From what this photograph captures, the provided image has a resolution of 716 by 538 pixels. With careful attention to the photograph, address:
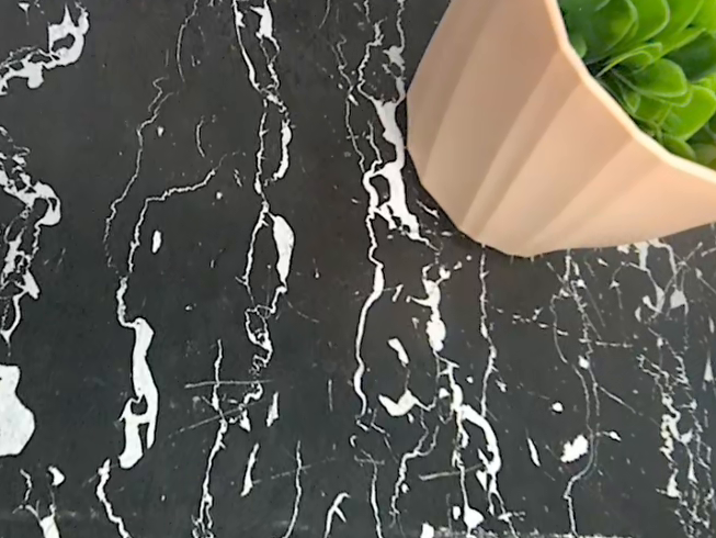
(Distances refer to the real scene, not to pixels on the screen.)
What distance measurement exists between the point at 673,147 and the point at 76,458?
0.745ft

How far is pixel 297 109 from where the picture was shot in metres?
0.33

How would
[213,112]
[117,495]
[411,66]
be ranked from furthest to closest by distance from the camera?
[411,66]
[213,112]
[117,495]

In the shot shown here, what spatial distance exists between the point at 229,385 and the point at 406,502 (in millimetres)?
82

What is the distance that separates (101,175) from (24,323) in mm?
63

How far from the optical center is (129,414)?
26.6 centimetres

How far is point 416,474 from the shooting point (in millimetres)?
306

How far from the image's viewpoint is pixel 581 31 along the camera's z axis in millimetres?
245

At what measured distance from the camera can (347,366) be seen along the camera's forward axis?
0.30 m

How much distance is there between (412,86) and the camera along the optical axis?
0.34 metres

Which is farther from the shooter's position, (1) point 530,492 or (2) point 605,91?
(1) point 530,492

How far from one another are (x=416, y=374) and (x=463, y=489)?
45mm

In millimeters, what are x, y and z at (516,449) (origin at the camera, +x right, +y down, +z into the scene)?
(61, 69, 327)

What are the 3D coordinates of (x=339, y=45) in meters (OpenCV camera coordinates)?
(-0.011, -0.098, 0.342)

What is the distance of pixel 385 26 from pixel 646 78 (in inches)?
5.48

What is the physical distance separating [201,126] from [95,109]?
4.5 centimetres

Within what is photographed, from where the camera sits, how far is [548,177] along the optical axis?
10.36 inches

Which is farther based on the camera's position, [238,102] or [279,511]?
[238,102]

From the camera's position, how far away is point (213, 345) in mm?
285

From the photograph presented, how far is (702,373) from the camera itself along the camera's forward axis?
1.228 feet

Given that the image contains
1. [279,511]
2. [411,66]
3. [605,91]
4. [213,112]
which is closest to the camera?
[605,91]

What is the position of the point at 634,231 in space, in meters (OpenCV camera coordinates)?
(0.092, -0.013, 0.281)

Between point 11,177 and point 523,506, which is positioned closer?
point 11,177
